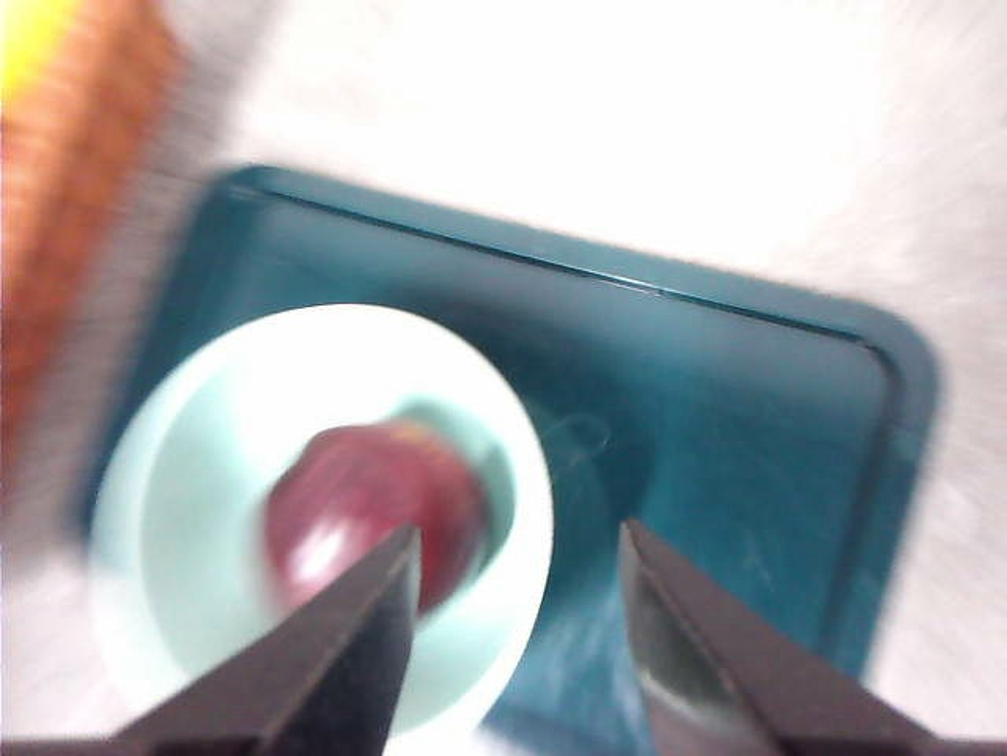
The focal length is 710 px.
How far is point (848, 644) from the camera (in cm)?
19.7
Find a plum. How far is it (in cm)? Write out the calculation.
Location: (368, 512)
Edges: (265, 508), (485, 524)
Span in pixels = √((485 - 265)² + (524 - 508)²) = 221 px
Physical span ≈ 6.0 cm
Distance = focal length · physical span / span in pixels = 710 · 6.0 / 221 = 19.3 cm
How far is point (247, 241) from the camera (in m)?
0.270
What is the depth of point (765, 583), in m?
0.206
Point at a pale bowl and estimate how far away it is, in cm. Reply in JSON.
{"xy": [191, 473], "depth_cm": 20.9}
